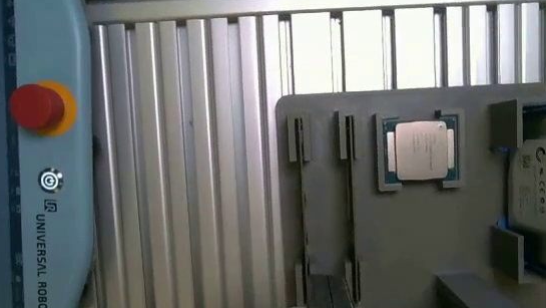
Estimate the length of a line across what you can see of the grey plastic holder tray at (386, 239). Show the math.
Physical size ≈ 17.2 cm
Edge pixels: (282, 209), (504, 203)
Size in pixels = sqrt((504 - 282)^2 + (209 - 203)^2) = 222 px
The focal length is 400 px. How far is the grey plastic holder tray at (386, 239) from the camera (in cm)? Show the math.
Distance from the camera = focal length * physical size / size in pixels = 400 * 17.2 / 222 = 31.0 cm
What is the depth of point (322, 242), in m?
0.31
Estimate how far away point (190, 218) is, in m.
0.32
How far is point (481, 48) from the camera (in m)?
0.30
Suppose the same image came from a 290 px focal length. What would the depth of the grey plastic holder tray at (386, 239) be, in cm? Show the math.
Distance from the camera = focal length * physical size / size in pixels = 290 * 17.2 / 222 = 22.5 cm
